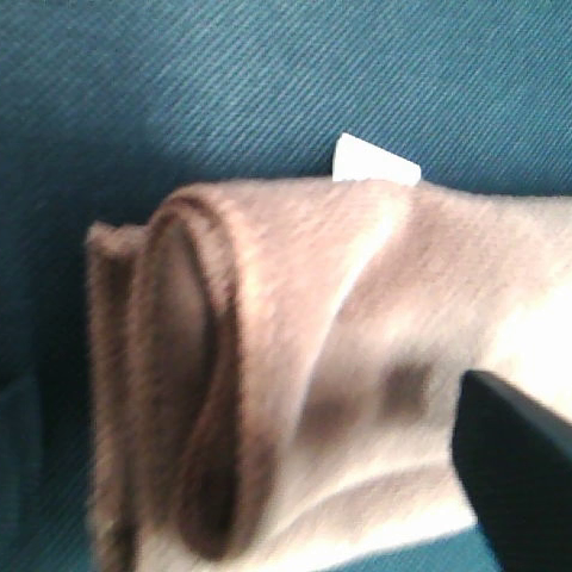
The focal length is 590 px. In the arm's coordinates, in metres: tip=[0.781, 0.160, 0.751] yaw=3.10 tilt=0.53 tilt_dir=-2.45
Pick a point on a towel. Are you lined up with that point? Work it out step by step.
Towel: pixel (340, 364)
Where the gripper would land: (246, 414)
Offset right in the picture: about 0.012 m
Offset up in the picture: about 0.013 m
Picture right, in the arm's axes = (cos(yaw), sin(yaw)) = (cos(3.10), sin(3.10)) = (-0.999, 0.042)
Picture up, in the arm's axes = (-sin(yaw), cos(yaw)) = (-0.042, -0.999)
Move = offset right * picture right + offset up * picture up = 0.012 * (-0.999, 0.042) + 0.013 * (-0.042, -0.999) = (-0.013, -0.012) m
Goal = tip + move = (0.781, 0.160) + (-0.013, -0.012) = (0.768, 0.148) m
Length of the move = sqrt((-0.013)^2 + (-0.012)^2) = 0.018 m
Lined up (within 0.02 m)? 0.018 < 0.02, so yes
